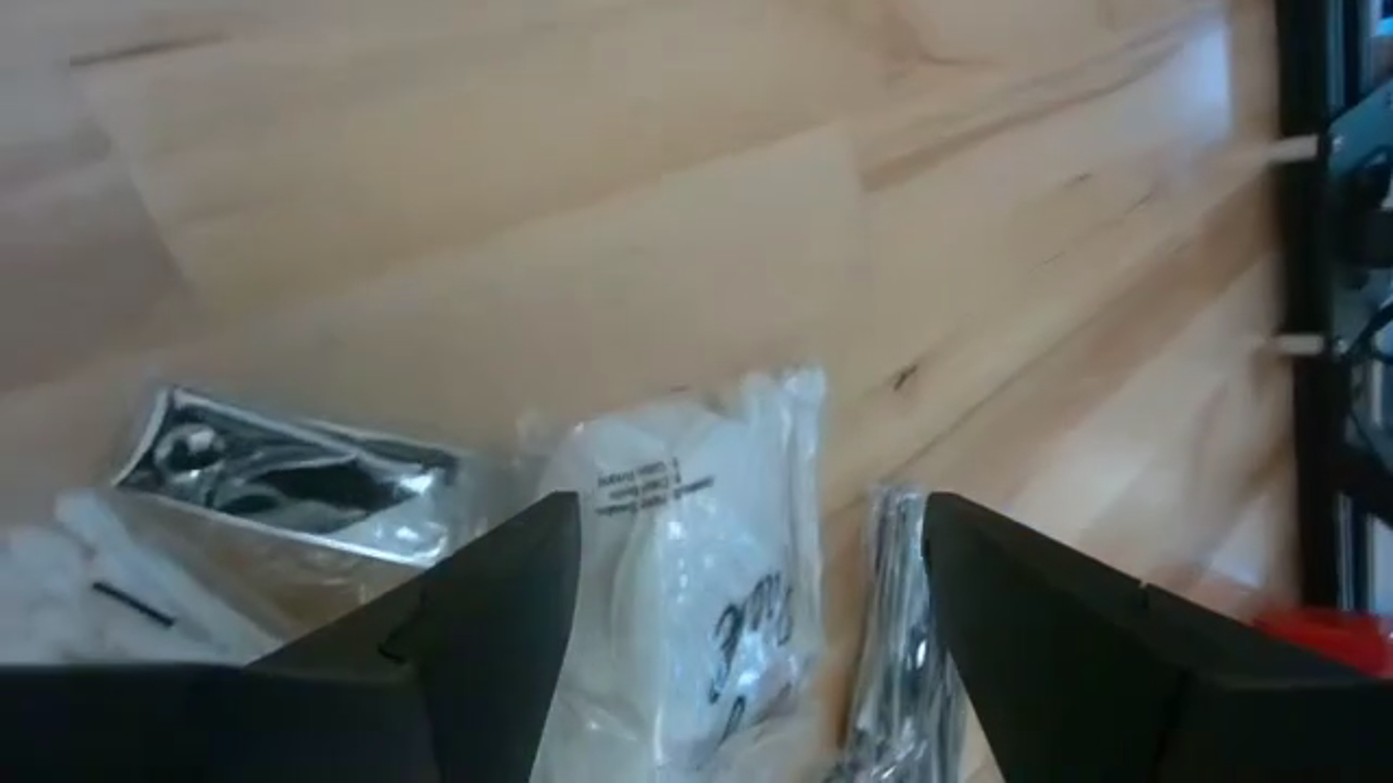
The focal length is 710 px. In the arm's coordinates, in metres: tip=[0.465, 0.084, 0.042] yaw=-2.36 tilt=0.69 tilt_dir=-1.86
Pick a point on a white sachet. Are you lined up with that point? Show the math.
White sachet: at (697, 566)
Where the gripper would land if lowered vertically: (692, 502)
Offset right in the picture ≈ 0.000 m
Offset up in the picture ≈ -0.011 m
Picture right, in the arm's axes = (cos(yaw), sin(yaw)) = (cos(-2.36), sin(-2.36)) = (-0.710, -0.704)
Picture up, in the arm's axes = (-sin(yaw), cos(yaw)) = (0.704, -0.710)
Move = offset right · picture right + offset up · picture up = 0.000 · (-0.710, -0.704) + (-0.011) · (0.704, -0.710) = (-0.008, 0.008) m
Goal = tip + move = (0.465, 0.084) + (-0.008, 0.008) = (0.457, 0.092) m
Distance to move = √((-0.008)² + 0.008²) = 0.011 m
Lined up (within 0.02 m)? 0.011 < 0.02, so yes
